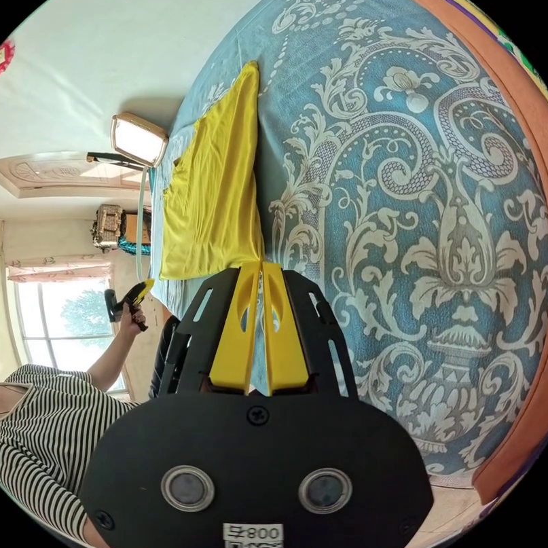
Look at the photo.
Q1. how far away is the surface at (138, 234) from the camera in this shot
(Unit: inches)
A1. approximately 47.9 in

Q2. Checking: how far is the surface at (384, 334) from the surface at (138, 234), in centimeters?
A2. approximately 160.4 cm

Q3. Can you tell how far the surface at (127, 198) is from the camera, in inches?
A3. approximately 80.1 in

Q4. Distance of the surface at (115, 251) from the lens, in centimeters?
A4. approximately 278.6 cm

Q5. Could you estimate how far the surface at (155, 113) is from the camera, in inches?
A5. approximately 29.4 in

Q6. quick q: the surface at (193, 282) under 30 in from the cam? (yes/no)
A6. yes

